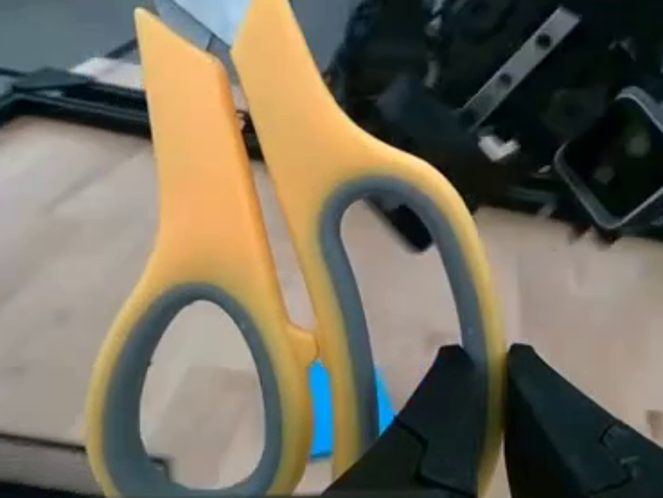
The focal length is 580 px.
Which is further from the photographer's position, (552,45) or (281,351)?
(552,45)

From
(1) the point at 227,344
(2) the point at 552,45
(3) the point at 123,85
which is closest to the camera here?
(2) the point at 552,45

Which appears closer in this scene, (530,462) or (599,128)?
(530,462)

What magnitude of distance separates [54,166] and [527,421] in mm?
616

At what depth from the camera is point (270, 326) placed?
4.18 inches

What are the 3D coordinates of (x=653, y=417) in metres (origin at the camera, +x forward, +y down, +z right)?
(0.399, 0.126, 0.239)

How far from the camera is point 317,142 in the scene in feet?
0.336

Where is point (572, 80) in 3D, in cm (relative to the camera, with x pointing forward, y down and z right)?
(21.7, -6.6, 9.4)

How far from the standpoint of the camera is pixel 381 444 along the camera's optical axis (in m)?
0.067

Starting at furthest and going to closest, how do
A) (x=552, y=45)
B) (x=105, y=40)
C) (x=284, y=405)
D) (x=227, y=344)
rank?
(x=105, y=40)
(x=227, y=344)
(x=552, y=45)
(x=284, y=405)

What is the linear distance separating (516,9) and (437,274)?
32.5cm

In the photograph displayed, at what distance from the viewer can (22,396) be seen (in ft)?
1.277

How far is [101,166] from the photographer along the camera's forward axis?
2.023 feet

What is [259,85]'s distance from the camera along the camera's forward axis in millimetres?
105

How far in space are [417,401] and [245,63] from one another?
6.5 cm

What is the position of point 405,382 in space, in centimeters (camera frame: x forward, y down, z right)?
(41.6, 9.6, 5.4)

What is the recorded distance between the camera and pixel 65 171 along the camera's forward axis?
601 mm

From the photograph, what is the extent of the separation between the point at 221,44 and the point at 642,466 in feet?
0.309

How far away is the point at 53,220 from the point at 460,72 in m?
0.423

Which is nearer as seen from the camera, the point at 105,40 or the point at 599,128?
the point at 599,128

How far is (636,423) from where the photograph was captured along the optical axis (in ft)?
1.290

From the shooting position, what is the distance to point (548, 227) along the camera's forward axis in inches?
23.55
